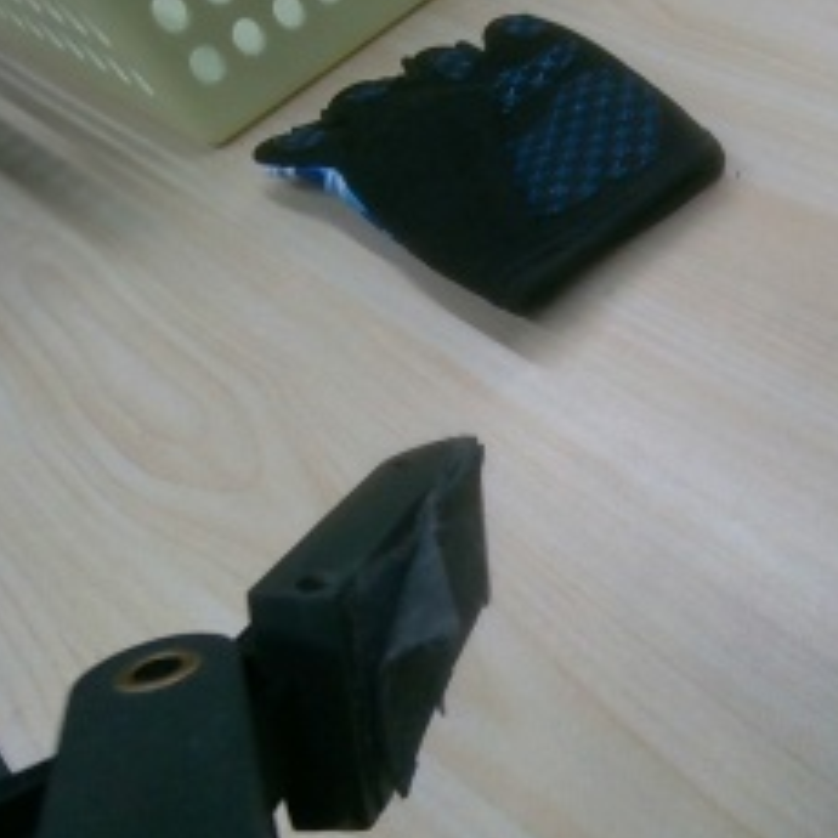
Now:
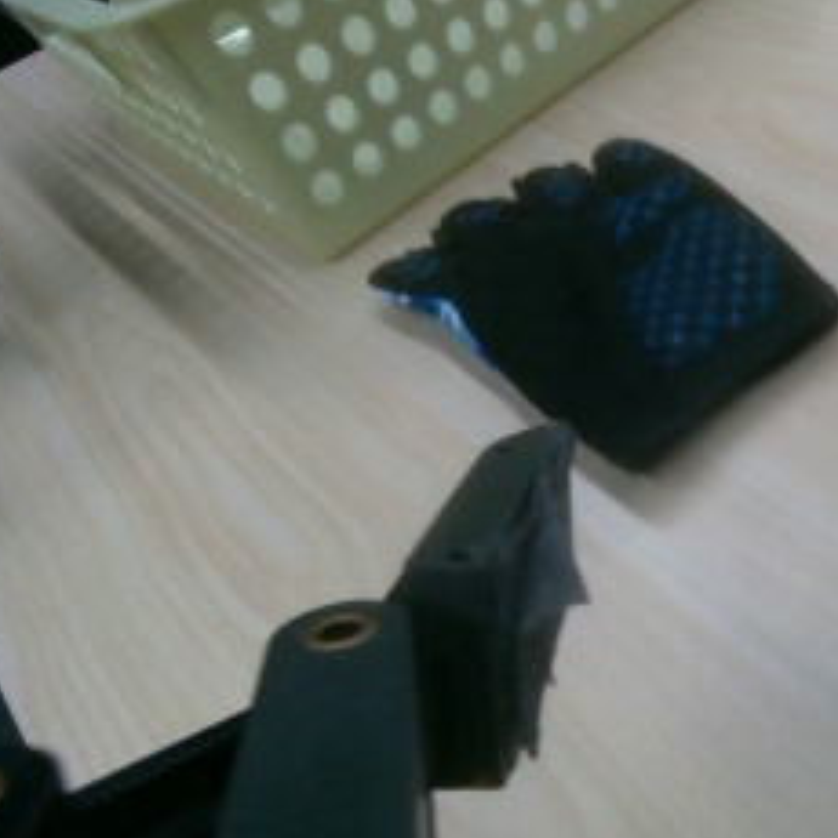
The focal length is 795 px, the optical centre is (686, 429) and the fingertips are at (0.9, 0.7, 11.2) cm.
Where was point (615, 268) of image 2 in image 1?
[502, 132]
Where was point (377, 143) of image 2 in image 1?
[257, 21]
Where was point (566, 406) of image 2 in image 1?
[447, 253]
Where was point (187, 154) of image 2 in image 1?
[57, 40]
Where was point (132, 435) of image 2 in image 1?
[12, 319]
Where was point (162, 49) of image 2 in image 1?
out of view
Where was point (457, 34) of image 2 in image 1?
out of view
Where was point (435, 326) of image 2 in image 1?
[322, 195]
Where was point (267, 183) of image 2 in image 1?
[145, 64]
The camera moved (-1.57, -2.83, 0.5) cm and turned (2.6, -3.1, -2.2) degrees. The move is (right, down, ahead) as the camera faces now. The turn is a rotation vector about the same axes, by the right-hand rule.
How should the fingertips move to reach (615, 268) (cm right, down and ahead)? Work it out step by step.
Match in image 1: (502, 132)
Lens distortion: small
Without the rotation = (502, 132) rotated by (-2.6, 3.1, 2.2) degrees = (560, 170)
Shift in y = 170 − 268 = -98 px
Pixels from centre = 170 − 429 = -259 px
Depth = (focal length × move down − pixels from centre × move ahead) ÷ shift = (795 × (-2.83) − (-259) × 0.5) ÷ (-98) = (-2249.85 − (-129.5)) ÷ (-98) = -2120.35 ÷ (-98) = 21.6 cm
Right of the camera = (x − centre x) × depth ÷ focal length = (615 − 686) × 21.6 ÷ 795 = -1.9 cm
Down from the camera = (y − centre y) × depth ÷ focal length = (268 − 429) × 21.6 ÷ 795 = -4.4 cm
Offset = (right, down, depth) − fingertips = (-1.9, -4.4, 21.6) − (0.9, 0.7, 11.2) = (-2.8, -5.1, 10.4) cm
If I closed now, would that point be between the fingertips? no
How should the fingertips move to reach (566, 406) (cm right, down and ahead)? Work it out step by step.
Match in image 1: (447, 253)
Lens distortion: small
Without the rotation = (447, 253) rotated by (-2.6, 3.1, 2.2) degrees = (501, 285)
Shift in y = 285 − 406 = -121 px
Pixels from centre = 285 − 429 = -144 px
Depth = (focal length × move down − pixels from centre × move ahead) ÷ shift = (795 × (-2.83) − (-144) × 0.5) ÷ (-121) = (-2249.85 − (-72)) ÷ (-121) = -2177.85 ÷ (-121) = 18.0 cm
Right of the camera = (x − centre x) × depth ÷ focal length = (566 − 686) × 18.0 ÷ 795 = -2.7 cm
Down from the camera = (y − centre y) × depth ÷ focal length = (406 − 429) × 18.0 ÷ 795 = -0.5 cm
Offset = (right, down, depth) − fingertips = (-2.7, -0.5, 18.0) − (0.9, 0.7, 11.2) = (-3.6, -1.2, 6.8) cm
If I closed now, would that point be between the fingertips? no
